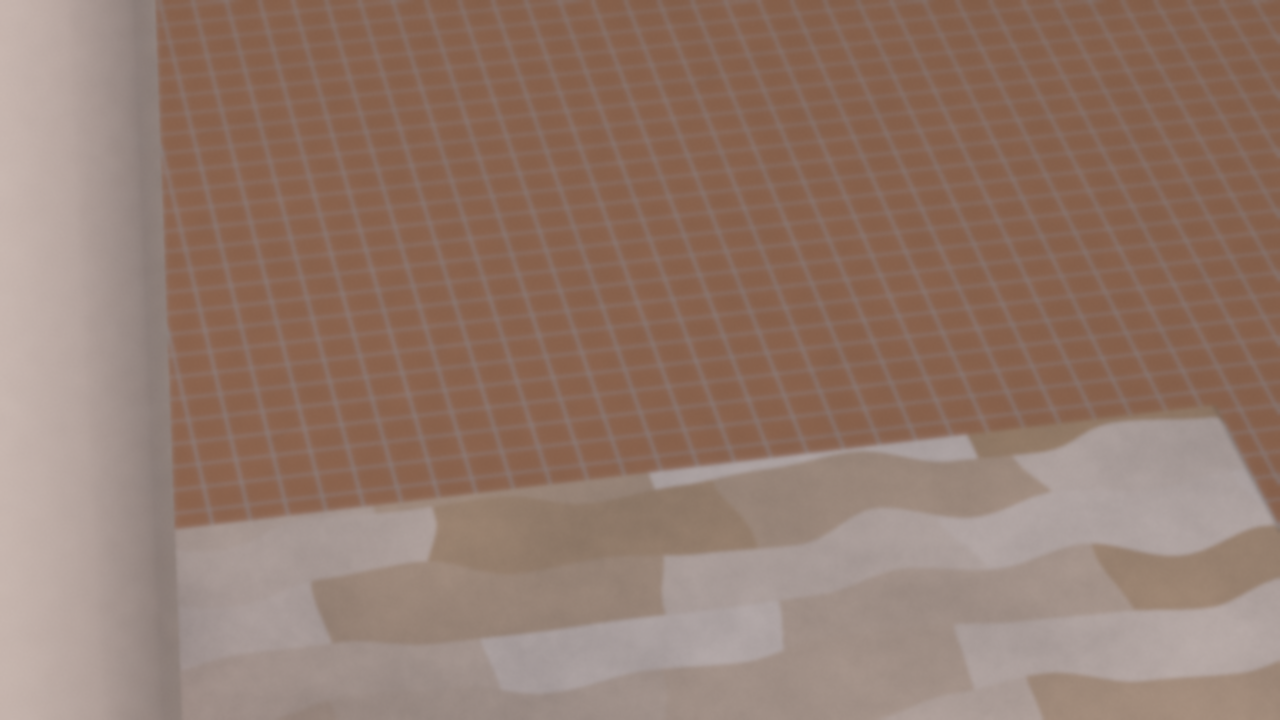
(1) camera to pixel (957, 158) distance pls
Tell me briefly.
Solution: About 2.68 m.
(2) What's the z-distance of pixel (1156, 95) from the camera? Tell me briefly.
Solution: Close to 2.73 m.
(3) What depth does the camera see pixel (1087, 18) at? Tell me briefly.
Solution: Maybe 2.80 m.
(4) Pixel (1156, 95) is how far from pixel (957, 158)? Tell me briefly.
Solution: Looks like 0.14 m.
